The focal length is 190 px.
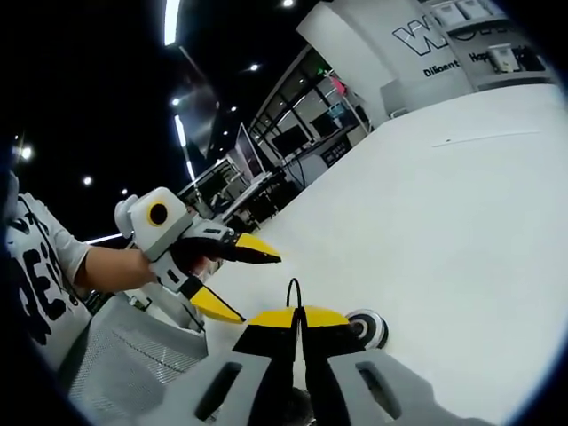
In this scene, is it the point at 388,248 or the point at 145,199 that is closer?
the point at 145,199

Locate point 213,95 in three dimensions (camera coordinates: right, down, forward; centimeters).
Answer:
(-25.6, -39.6, 47.3)

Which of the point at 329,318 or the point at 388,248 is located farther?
the point at 388,248

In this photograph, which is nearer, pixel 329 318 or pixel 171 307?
pixel 329 318

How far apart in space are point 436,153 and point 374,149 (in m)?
0.304

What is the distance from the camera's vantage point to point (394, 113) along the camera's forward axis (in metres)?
1.444

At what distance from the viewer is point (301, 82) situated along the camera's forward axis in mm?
3182

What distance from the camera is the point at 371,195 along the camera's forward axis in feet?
1.059

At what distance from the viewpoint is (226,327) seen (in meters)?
0.252

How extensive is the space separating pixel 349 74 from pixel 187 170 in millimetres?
4479

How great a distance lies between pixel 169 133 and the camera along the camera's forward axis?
2788 millimetres

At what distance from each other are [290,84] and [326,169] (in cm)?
269.4

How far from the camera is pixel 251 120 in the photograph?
448.4cm

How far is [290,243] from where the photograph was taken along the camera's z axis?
1.220 feet

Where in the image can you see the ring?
[293,290]

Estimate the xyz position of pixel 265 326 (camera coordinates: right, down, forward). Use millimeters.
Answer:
(-13, 51, 77)

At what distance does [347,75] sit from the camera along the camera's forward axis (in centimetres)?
185.7

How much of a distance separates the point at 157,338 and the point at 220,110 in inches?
25.64
